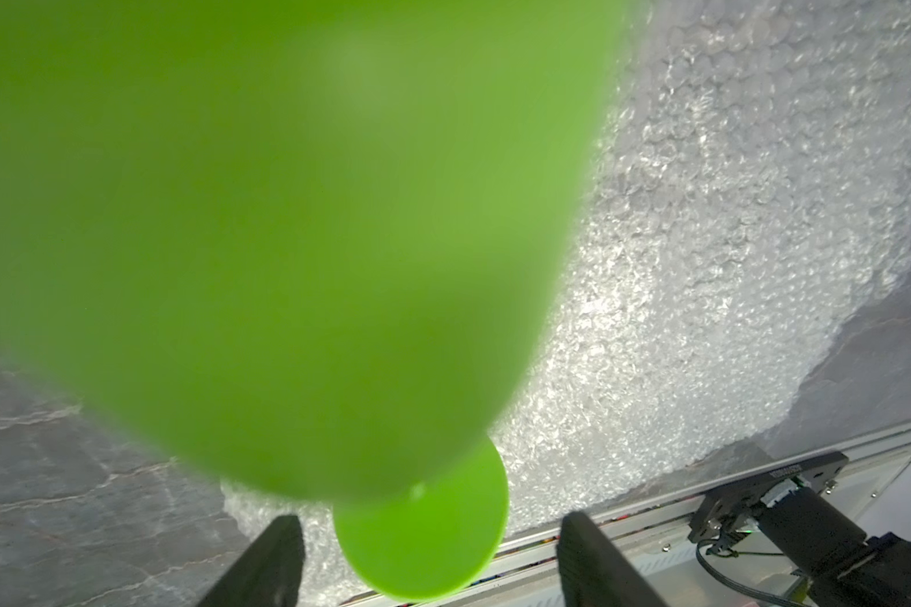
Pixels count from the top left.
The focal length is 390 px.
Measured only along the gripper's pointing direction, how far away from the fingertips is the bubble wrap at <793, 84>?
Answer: 13.3 cm.
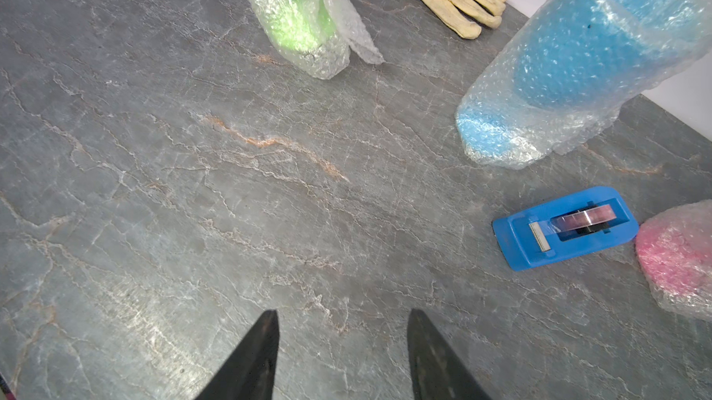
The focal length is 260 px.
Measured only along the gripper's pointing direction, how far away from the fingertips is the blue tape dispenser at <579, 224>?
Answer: 14.3 cm.
